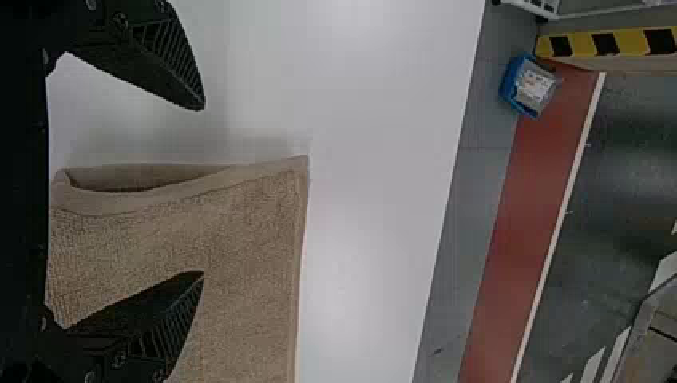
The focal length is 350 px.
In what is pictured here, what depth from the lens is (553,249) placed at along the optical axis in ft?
8.741

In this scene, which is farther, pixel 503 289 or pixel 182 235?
pixel 503 289

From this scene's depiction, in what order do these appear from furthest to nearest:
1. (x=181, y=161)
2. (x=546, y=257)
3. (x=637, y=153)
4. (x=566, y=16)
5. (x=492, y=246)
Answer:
(x=637, y=153) → (x=546, y=257) → (x=492, y=246) → (x=566, y=16) → (x=181, y=161)

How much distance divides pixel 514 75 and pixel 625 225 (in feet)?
9.993

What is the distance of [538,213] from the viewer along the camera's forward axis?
2.350m

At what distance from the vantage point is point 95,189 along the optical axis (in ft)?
0.655

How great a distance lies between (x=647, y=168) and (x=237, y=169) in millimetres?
4549

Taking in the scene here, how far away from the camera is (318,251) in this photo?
1.002 feet

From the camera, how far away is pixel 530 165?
209.9 cm

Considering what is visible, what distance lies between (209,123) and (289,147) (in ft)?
0.198

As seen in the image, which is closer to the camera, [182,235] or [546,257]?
[182,235]

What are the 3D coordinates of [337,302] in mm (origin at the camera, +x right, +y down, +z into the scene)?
(-1, 110, 337)

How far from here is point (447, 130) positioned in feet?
1.142

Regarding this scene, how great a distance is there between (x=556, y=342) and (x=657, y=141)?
2.234 meters

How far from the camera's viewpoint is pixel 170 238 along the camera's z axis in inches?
8.89

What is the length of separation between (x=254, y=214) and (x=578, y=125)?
271.6cm

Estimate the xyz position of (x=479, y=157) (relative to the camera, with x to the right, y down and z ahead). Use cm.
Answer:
(72.3, -16.9, 177.0)

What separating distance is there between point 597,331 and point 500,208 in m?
3.480

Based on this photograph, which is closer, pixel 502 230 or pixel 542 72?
pixel 542 72

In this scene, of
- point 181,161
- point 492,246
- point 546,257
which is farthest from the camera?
point 546,257

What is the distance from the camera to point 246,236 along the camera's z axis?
258 millimetres

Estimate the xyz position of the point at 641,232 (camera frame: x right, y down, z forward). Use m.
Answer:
(3.574, 0.499, 4.045)

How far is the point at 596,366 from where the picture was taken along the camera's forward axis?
4.614m
